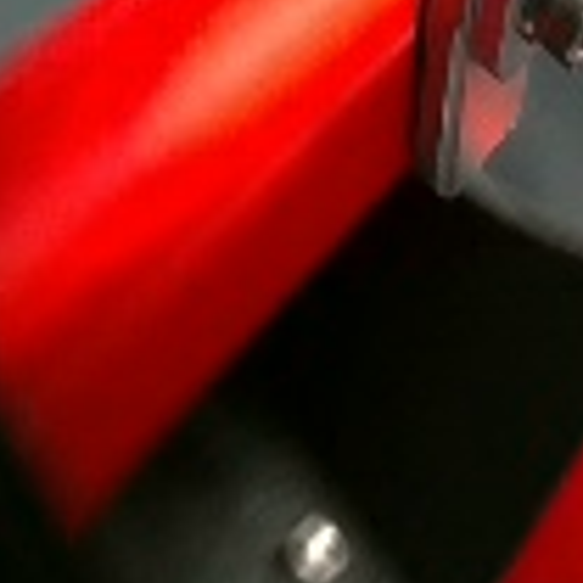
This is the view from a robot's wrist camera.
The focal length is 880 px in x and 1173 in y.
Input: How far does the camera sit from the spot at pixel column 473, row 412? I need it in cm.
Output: 15.3
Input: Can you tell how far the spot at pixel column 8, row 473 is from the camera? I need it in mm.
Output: 78
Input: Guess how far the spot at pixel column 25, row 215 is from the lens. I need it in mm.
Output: 98
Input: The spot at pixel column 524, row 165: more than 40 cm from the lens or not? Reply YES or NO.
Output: YES.
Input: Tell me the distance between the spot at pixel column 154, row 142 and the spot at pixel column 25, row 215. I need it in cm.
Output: 1.6
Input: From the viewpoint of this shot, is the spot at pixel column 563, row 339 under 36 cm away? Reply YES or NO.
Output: YES.
